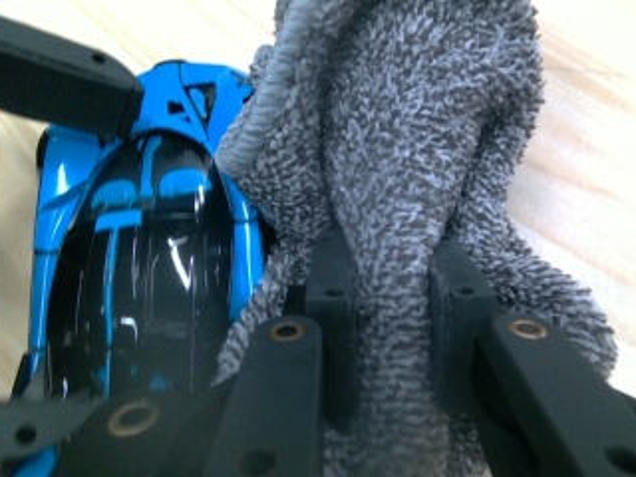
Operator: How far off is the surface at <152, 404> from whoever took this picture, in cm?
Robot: 5.5 cm.
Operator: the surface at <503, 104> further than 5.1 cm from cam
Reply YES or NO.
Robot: YES.
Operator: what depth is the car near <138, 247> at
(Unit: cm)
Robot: 9.9 cm.
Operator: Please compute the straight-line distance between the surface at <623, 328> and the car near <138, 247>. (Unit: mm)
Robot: 121 mm.
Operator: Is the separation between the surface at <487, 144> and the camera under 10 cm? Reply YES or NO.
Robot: YES.
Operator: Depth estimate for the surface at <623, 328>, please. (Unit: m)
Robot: 0.106 m.
